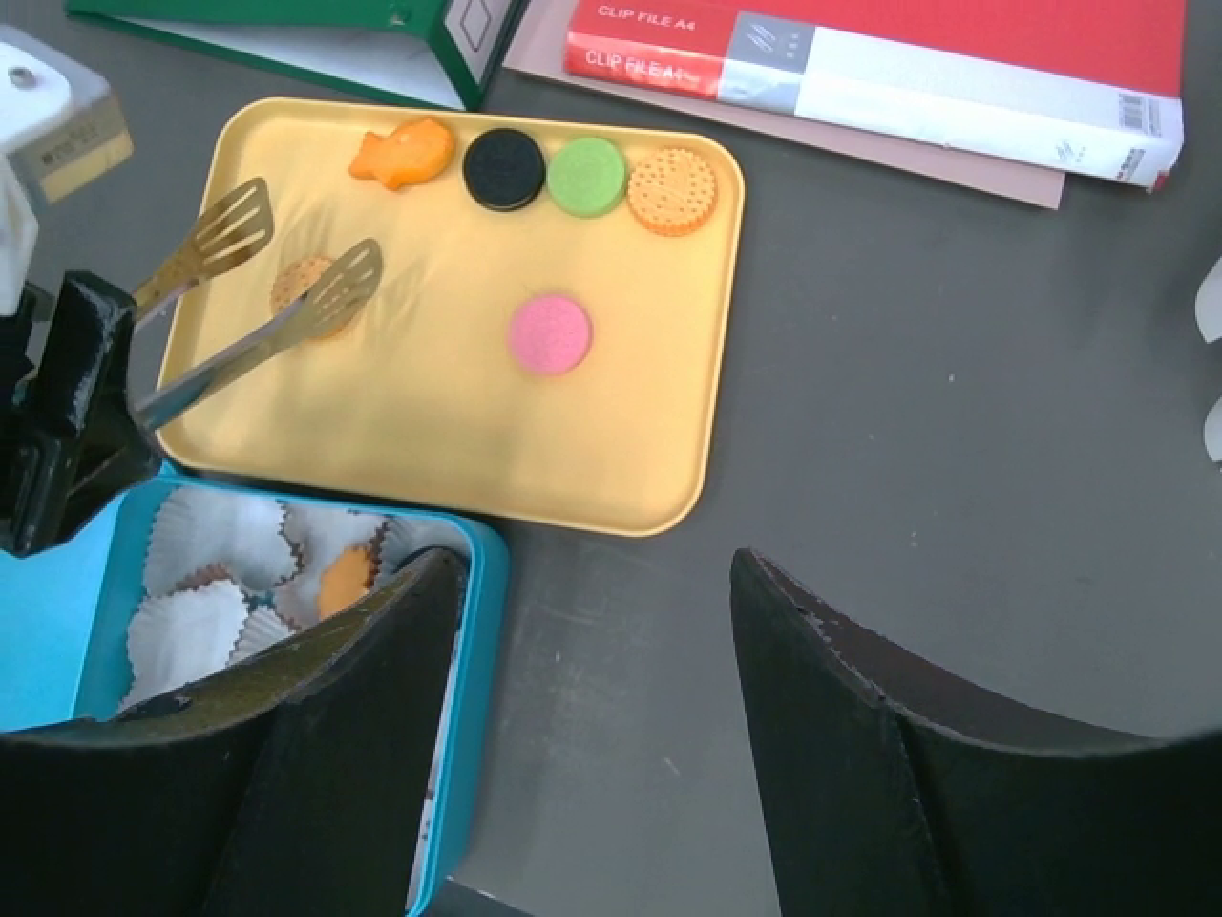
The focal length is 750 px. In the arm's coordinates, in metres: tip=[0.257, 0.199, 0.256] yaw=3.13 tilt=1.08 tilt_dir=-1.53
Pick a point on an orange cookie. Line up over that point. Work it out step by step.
Orange cookie: pixel (673, 186)
Spot straight below the gripper: (645, 600)
Offset right in the picture ≈ 0.017 m
Offset up in the picture ≈ 0.219 m
Picture right, in the arm's axes = (cos(yaw), sin(yaw)) = (cos(3.13), sin(3.13)) = (-1.000, 0.012)
Picture up, in the arm's axes = (-sin(yaw), cos(yaw)) = (-0.012, -1.000)
Move = offset right × picture right + offset up × picture up = 0.017 × (-1.000, 0.012) + 0.219 × (-0.012, -1.000) = (-0.020, -0.219) m
New position = tip + move = (0.257, 0.199) + (-0.020, -0.219) = (0.237, -0.020) m
Distance to move = √((-0.020)² + (-0.219)²) = 0.220 m
Already lined up (within 0.02 m)? 0.220 ≥ 0.02, so no
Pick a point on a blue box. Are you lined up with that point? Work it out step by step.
Blue box: pixel (73, 593)
Spot straight below the gripper: (645, 600)
Offset right in the picture ≈ -0.323 m
Offset up in the picture ≈ 0.003 m
Picture right, in the arm's axes = (cos(yaw), sin(yaw)) = (cos(3.13), sin(3.13)) = (-1.000, 0.012)
Picture up, in the arm's axes = (-sin(yaw), cos(yaw)) = (-0.012, -1.000)
Move = offset right × picture right + offset up × picture up = -0.323 × (-1.000, 0.012) + 0.003 × (-0.012, -1.000) = (0.323, -0.007) m
New position = tip + move = (0.257, 0.199) + (0.323, -0.007) = (0.580, 0.192) m
Distance to move = √(0.323² + (-0.007)²) = 0.323 m
Lined up (within 0.02 m)? 0.323 ≥ 0.02, so no
